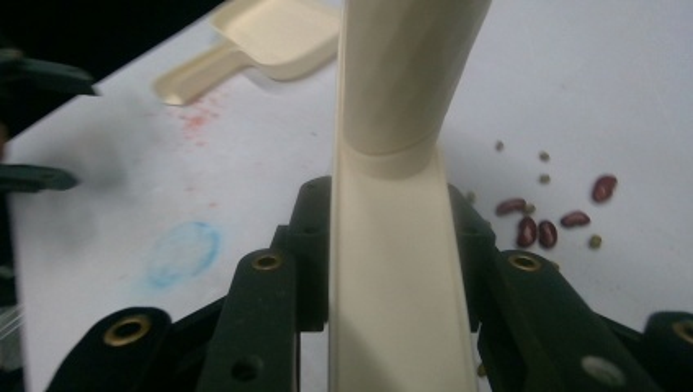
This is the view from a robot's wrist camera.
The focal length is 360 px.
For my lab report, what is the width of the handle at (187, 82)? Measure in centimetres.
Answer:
around 3.1 centimetres
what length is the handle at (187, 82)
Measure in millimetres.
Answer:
around 85 millimetres
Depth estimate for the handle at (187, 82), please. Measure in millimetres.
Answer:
around 309 millimetres
